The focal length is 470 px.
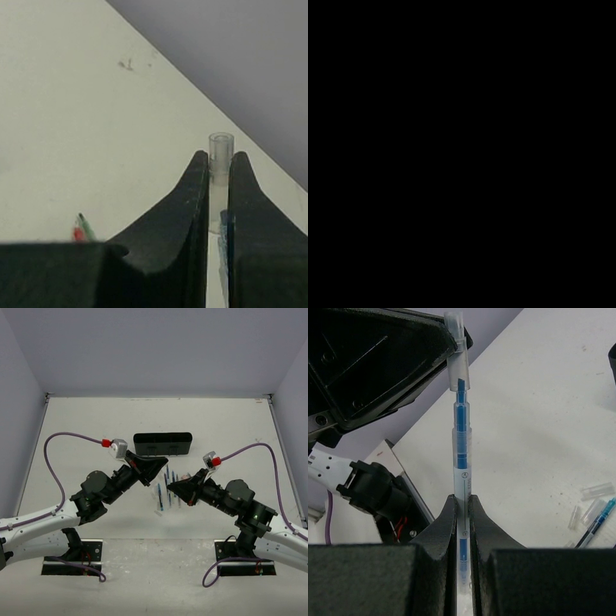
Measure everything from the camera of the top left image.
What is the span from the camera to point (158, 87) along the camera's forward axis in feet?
2.405

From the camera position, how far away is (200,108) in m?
0.744

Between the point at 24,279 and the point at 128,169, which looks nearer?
the point at 24,279

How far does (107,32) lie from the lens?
772 mm

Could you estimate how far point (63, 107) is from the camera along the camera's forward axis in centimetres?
60.9

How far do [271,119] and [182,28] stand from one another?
227 millimetres

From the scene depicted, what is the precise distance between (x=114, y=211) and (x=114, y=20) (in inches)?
15.86

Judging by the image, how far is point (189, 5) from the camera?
0.793 metres

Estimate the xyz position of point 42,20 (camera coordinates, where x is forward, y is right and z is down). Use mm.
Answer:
(714, -164, -199)

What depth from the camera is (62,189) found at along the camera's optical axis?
52.3 centimetres

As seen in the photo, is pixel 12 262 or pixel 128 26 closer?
pixel 12 262

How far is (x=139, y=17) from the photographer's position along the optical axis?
86.5 cm

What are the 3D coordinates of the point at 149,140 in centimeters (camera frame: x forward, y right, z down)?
(63.7, -0.5, -1.8)

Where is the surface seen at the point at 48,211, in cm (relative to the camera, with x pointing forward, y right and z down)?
(49.8, -10.3, 5.6)

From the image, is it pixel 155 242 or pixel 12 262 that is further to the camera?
pixel 155 242

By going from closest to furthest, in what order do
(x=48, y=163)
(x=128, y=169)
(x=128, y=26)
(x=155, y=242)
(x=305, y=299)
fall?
(x=305, y=299) → (x=155, y=242) → (x=48, y=163) → (x=128, y=169) → (x=128, y=26)

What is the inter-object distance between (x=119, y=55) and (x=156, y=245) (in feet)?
2.251

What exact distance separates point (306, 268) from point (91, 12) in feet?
2.649

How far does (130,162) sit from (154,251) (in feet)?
1.693

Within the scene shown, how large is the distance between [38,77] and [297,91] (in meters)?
0.388

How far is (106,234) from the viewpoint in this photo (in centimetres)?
50.9

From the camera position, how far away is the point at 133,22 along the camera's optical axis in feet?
2.874

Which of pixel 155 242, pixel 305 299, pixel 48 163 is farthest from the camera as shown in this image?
pixel 48 163
